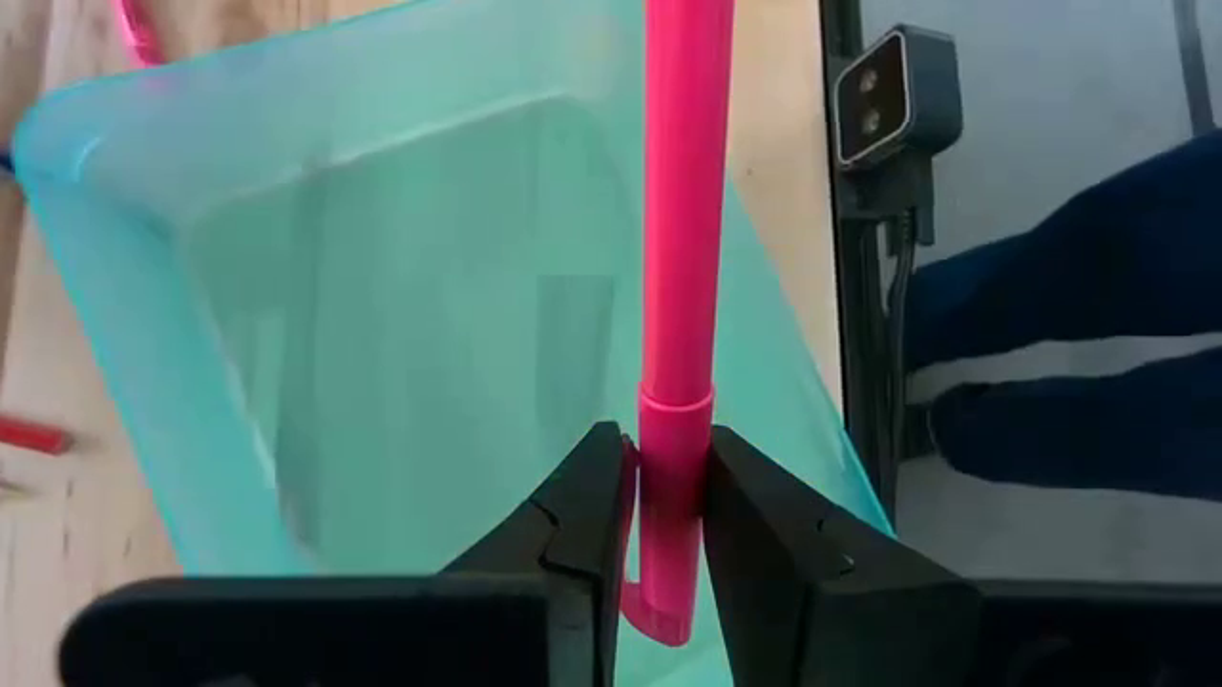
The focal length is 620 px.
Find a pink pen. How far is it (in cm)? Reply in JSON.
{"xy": [673, 54], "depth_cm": 7.2}
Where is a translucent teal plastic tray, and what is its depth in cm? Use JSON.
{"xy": [337, 199], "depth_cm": 24.1}
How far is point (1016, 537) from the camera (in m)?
1.252
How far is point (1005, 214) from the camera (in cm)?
140.7
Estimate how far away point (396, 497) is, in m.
0.230
